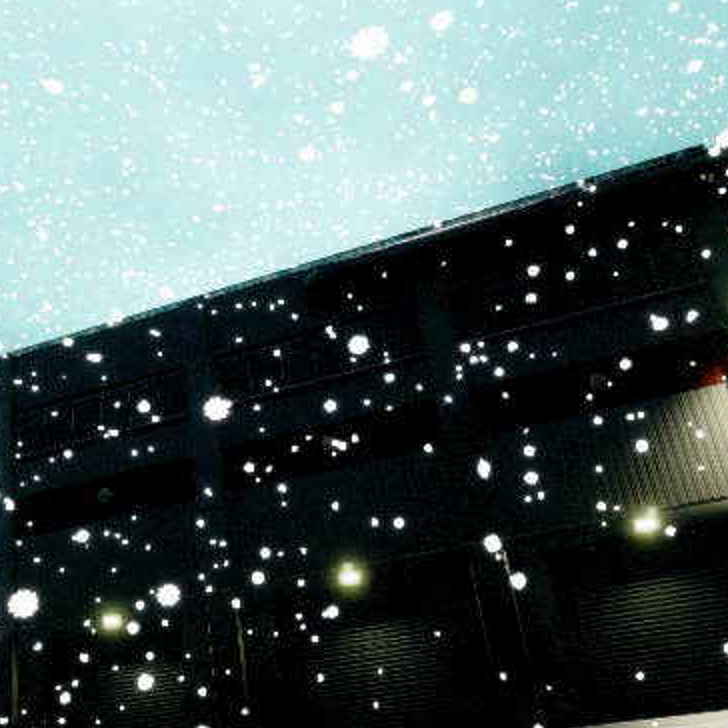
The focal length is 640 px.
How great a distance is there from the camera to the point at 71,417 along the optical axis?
73.5ft

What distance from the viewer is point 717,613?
1587 centimetres

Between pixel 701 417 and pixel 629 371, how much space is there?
2.18 metres

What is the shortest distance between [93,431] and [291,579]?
363 inches

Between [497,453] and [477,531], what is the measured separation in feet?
7.64

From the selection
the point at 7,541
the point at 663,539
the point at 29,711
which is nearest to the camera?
the point at 663,539

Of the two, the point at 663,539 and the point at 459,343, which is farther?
the point at 459,343

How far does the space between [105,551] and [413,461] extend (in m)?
10.6

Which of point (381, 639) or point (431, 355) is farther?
point (431, 355)

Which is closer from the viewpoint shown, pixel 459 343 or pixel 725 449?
pixel 725 449

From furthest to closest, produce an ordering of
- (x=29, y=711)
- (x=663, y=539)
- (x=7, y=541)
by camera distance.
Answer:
(x=7, y=541), (x=29, y=711), (x=663, y=539)

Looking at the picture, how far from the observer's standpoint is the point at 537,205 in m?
19.2

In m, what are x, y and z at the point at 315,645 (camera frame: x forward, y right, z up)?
(17.83, -1.46, -8.30)

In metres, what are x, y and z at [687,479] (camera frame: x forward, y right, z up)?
(16.85, 8.42, -3.12)

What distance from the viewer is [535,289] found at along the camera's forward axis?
19.9 metres

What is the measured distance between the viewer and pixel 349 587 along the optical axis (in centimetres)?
1800

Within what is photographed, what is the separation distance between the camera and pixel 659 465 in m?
17.2

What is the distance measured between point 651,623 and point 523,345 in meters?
8.30

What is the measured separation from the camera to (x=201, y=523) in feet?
40.8

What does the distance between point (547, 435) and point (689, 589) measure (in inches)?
209

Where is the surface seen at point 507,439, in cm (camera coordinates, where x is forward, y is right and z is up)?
(1835, 405, -226)

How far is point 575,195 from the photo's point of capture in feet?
62.4

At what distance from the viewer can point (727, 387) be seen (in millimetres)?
17468
